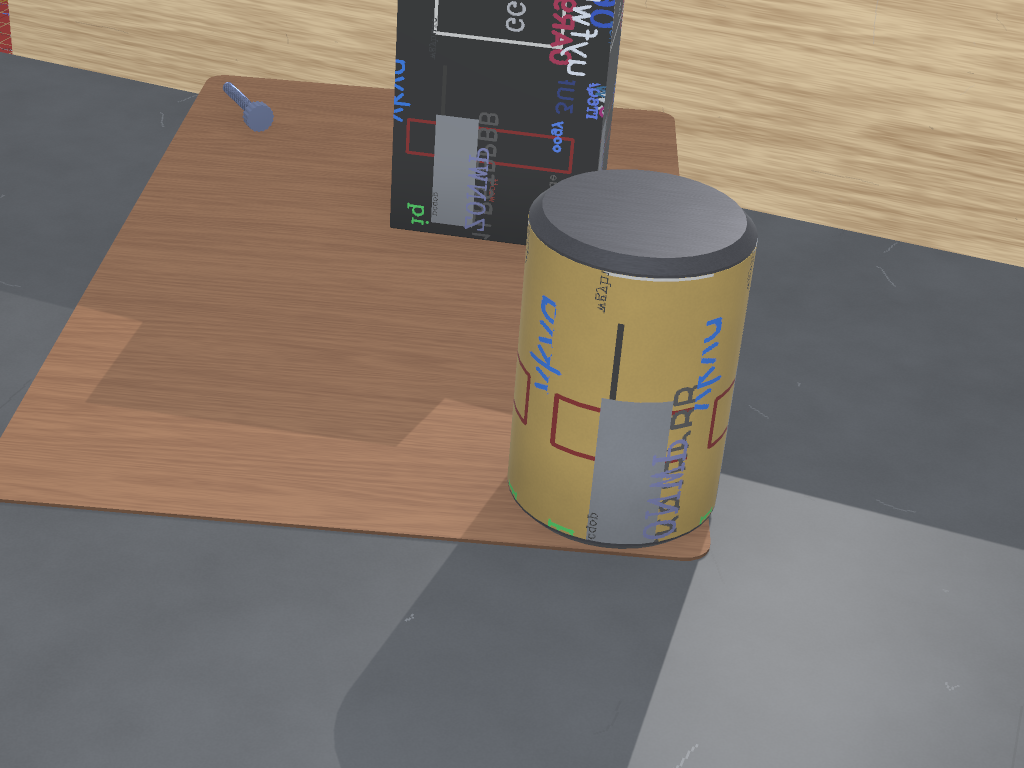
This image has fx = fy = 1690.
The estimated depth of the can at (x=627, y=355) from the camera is 53 cm.
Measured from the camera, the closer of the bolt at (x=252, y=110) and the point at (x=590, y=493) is the point at (x=590, y=493).
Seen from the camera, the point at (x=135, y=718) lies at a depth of 49 cm.
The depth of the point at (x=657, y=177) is 57 cm.
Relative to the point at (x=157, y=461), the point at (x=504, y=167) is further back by 15 cm.
